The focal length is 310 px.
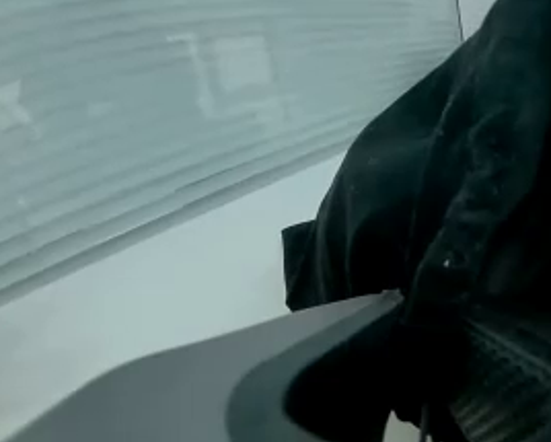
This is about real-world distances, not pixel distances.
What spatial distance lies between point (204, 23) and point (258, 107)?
0.14 m

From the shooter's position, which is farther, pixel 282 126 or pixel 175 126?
pixel 282 126

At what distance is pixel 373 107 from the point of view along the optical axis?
54.0cm

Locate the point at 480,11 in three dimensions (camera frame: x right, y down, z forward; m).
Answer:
(0.536, -0.582, 0.594)

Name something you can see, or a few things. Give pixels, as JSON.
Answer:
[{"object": "ribbed glass wall", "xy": [161, 15]}]

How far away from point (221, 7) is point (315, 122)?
0.746 ft

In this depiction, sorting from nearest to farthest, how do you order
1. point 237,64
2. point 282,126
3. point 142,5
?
point 142,5 → point 237,64 → point 282,126

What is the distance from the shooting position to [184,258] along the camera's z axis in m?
0.35

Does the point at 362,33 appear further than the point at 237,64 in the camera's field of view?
Yes

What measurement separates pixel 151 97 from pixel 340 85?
11.76 inches

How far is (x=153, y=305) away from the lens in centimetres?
29.0

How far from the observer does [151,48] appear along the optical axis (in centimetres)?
36.4

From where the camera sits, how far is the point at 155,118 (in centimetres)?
39.3

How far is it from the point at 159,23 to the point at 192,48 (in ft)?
0.17

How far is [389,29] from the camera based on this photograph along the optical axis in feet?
1.66

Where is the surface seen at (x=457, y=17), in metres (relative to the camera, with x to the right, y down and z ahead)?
(0.431, -0.515, 0.573)

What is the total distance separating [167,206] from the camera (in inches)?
16.90

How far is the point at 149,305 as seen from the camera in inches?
11.41
